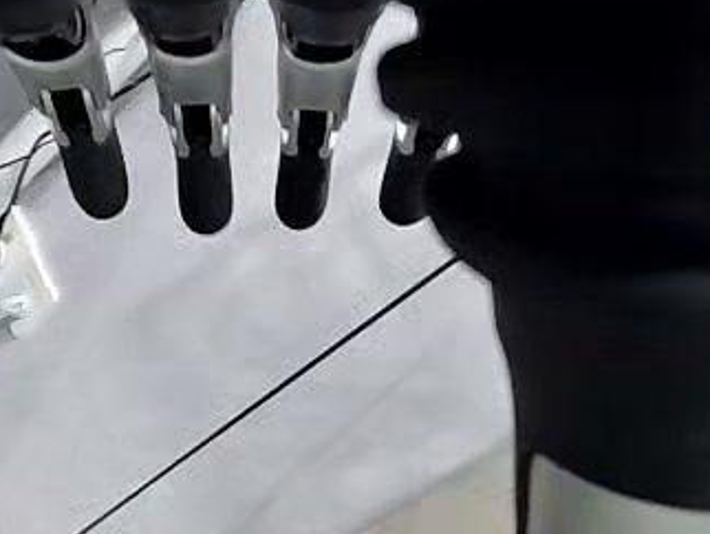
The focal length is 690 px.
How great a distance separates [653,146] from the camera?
0.055 metres

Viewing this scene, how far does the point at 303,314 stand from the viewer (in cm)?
68.0

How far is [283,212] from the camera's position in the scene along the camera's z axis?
17.4 cm

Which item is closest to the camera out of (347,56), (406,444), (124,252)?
(347,56)

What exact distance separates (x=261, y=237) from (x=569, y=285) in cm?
67.2

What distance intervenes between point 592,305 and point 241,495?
64.7 cm

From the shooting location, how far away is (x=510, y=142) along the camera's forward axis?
2.36 inches

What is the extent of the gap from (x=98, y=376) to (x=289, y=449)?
258 mm

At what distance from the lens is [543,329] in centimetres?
6.6

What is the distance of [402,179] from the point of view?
15.8cm

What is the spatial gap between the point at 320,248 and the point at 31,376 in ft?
1.290

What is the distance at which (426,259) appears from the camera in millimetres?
650

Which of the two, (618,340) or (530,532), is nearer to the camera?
(618,340)

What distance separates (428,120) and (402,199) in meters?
0.097

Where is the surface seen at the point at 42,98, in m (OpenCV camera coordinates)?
(-0.061, -0.033, 0.134)

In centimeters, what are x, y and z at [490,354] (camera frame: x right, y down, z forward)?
(11.9, 7.9, 60.6)

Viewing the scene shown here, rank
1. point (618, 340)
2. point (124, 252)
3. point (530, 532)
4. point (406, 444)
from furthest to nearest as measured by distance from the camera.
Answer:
point (124, 252) > point (406, 444) > point (530, 532) > point (618, 340)

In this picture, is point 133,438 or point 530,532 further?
point 133,438

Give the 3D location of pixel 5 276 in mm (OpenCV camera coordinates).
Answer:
(-441, 12, 829)

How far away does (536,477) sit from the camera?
0.077 m

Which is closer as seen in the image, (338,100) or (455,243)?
(455,243)

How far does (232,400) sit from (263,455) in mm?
67

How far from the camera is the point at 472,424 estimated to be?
1.946 feet
